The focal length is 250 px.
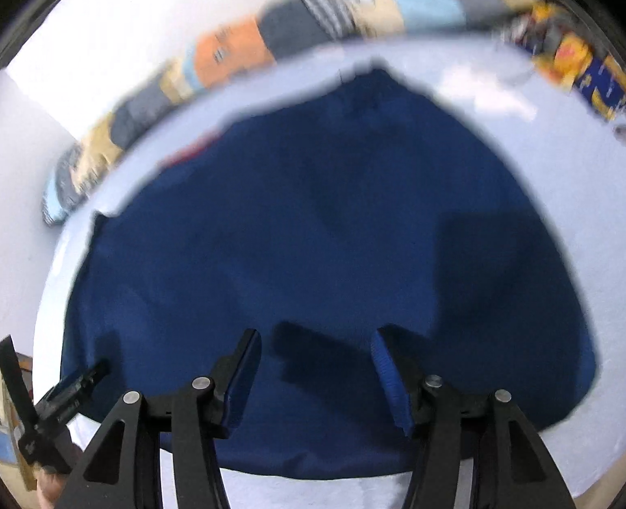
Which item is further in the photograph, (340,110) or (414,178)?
(340,110)

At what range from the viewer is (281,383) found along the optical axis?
137 millimetres

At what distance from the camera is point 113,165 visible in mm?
533

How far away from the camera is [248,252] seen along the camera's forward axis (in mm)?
185

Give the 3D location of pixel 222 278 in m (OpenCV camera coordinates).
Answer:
(-0.070, 0.018, 0.185)

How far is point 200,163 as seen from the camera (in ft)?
0.812

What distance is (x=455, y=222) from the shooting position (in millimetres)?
139

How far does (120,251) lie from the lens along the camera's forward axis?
251 mm

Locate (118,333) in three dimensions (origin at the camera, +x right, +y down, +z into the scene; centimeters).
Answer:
(-22.1, 8.5, 20.9)

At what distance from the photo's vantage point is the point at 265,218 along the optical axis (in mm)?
191

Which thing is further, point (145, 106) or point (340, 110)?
point (145, 106)

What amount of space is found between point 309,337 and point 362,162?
0.432 ft

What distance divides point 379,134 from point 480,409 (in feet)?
0.656

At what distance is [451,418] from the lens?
0.053 metres

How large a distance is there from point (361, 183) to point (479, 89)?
22.0 centimetres

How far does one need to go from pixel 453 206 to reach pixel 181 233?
23.1cm

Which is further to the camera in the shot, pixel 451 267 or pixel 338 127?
pixel 338 127

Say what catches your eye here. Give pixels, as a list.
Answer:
- sheet (572, 173)
